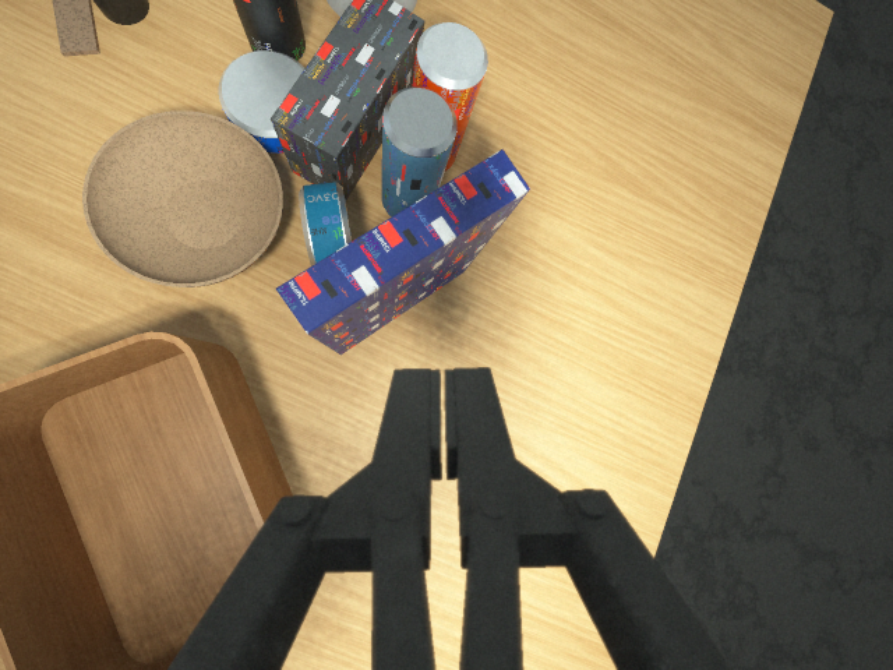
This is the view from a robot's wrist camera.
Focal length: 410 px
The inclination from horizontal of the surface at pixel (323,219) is 3 degrees.
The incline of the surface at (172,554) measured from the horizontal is 0 degrees.
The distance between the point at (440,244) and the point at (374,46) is 23 centimeters.
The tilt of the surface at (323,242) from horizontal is 26 degrees.
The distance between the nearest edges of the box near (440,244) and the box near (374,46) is 10 centimeters.
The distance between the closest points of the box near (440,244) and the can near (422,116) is 4 centimeters.
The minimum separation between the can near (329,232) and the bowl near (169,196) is 2 centimeters.
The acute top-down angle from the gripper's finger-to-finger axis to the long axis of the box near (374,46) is 61 degrees.
